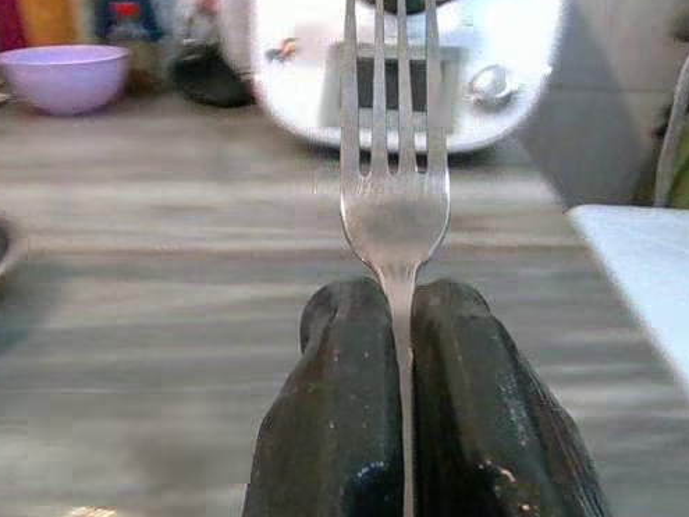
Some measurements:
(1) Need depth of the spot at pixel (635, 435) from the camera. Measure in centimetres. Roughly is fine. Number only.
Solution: 23
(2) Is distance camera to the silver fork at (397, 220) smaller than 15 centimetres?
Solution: yes
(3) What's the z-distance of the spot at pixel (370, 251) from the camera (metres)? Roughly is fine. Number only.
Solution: 0.12
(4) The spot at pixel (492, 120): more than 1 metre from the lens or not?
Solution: no
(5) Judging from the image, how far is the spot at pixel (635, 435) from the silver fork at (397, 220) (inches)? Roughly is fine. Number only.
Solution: 7
